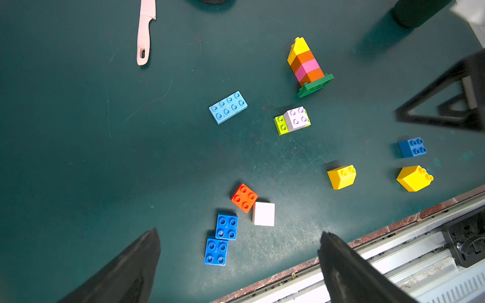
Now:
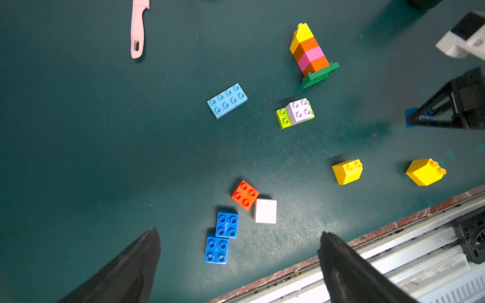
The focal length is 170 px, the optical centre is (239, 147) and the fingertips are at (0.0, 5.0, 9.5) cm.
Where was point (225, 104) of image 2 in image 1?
[226, 110]
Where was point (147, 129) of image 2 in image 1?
[150, 133]
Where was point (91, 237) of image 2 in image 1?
[91, 238]
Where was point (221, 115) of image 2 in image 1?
[222, 121]
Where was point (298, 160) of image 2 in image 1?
[295, 166]
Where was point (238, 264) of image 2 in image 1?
[237, 266]
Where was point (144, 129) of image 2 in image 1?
[147, 132]
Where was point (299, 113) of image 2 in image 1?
[297, 120]
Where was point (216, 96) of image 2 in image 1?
[217, 103]
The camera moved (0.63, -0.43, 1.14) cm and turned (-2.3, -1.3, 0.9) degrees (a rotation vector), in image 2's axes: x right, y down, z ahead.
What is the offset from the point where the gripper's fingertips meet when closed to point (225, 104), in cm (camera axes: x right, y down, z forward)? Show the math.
Match in image 1: (226, 110)
Lens distortion: small
With the camera's turn undone = (226, 110) rotated by (2.3, 1.3, -0.9) degrees = (229, 103)
Parallax in x = 229 - 225 = 4 px, too small to triangulate
Depth by eye ≈ 28.5 cm
Right of the camera ≈ -2.4 cm
Down from the camera ≈ -6.8 cm
From the fingertips = (right, down, depth) - fingertips = (-2.4, -6.8, 28.5) - (0.0, 5.0, 9.5) = (-2.4, -11.8, 19.0) cm
Would the fingertips close on that exact spot? no
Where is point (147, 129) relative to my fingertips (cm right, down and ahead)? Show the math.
Match in image 1: (150, 133)
Lens distortion: small
With the camera's turn undone = (150, 133) rotated by (2.3, 1.3, -0.9) degrees = (154, 128)
Parallax in x = 154 - 147 = 7 px, too small to triangulate
Depth by eye ≈ 27.5 cm
Right of the camera ≈ -14.9 cm
Down from the camera ≈ -2.7 cm
From the fingertips = (right, down, depth) - fingertips = (-14.9, -2.7, 27.5) - (0.0, 5.0, 9.5) = (-14.9, -7.7, 18.0) cm
Would the fingertips close on that exact spot? no
